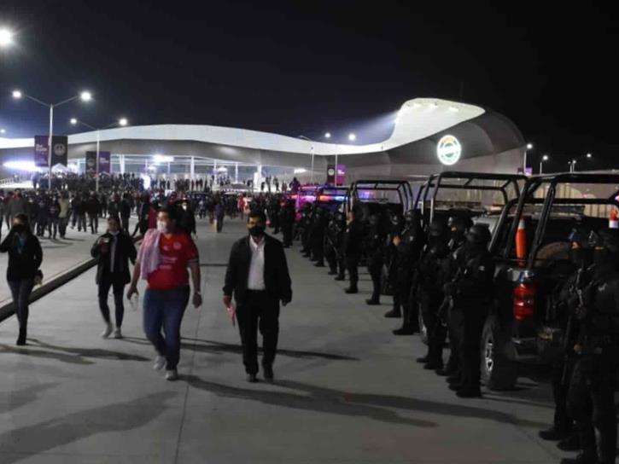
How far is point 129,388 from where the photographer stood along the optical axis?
7578 mm

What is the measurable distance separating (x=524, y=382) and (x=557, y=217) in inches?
81.8

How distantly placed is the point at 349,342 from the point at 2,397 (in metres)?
4.66

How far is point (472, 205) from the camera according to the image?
1788cm

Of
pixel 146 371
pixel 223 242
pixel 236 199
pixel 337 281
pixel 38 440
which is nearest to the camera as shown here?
pixel 38 440

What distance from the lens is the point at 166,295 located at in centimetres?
775

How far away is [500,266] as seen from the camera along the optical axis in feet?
25.8

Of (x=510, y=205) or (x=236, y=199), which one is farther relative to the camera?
(x=236, y=199)

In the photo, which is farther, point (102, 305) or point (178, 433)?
point (102, 305)

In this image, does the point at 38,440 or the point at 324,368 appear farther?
the point at 324,368

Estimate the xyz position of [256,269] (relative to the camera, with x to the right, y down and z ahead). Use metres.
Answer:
(-0.51, 0.36, 7.80)

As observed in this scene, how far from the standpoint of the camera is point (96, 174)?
53838mm

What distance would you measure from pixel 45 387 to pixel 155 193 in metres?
52.3

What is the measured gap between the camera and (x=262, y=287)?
7793 millimetres

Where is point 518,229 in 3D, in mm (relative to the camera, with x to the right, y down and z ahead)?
(2069, -30, 8194)

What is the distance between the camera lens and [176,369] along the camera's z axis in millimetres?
8015

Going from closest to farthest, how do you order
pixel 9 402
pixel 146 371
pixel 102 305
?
1. pixel 9 402
2. pixel 146 371
3. pixel 102 305

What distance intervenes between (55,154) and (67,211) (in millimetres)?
12359

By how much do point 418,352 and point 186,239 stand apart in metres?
3.54

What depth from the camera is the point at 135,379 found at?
7952 millimetres

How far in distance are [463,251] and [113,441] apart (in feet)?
11.5

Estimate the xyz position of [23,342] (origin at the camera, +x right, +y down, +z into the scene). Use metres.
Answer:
(-3.39, 1.31, 9.58)

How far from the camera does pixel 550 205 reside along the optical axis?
7.54m
